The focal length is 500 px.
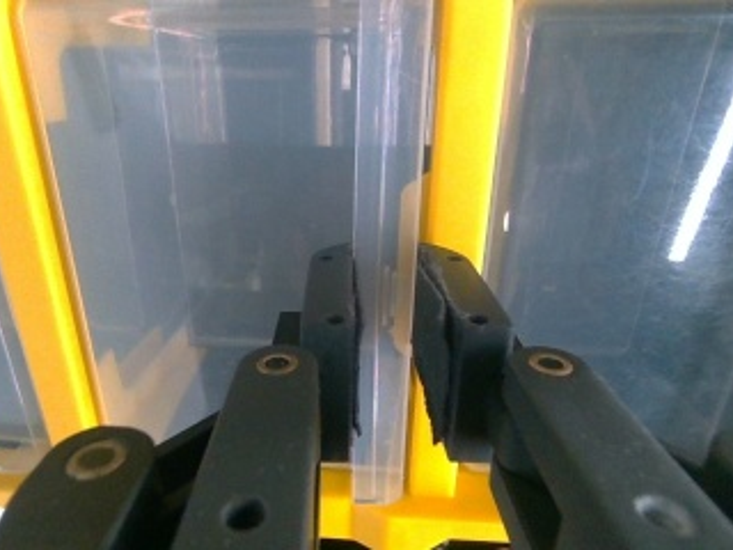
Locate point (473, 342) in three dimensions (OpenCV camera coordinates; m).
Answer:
(0.016, 0.010, 0.075)

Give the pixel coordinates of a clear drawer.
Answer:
(381,230)

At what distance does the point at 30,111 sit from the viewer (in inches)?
3.72

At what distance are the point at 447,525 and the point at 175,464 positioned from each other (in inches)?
3.42

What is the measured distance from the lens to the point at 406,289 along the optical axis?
3.60 inches

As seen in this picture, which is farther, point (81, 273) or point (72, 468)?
point (81, 273)

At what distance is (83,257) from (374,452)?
7.3 cm

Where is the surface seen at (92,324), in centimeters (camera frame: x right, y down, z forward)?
(-6.1, 1.1, 10.8)

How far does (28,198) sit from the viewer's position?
0.337 feet

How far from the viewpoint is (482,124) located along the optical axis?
0.09 m

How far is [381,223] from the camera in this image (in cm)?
8.8

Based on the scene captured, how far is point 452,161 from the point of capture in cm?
8.6

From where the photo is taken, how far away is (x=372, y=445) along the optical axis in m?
0.10

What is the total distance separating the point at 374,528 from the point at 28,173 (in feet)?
0.38

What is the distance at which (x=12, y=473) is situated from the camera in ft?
0.38

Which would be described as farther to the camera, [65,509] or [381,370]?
[381,370]

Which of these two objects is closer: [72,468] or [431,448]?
[72,468]

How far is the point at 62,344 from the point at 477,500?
10.9cm
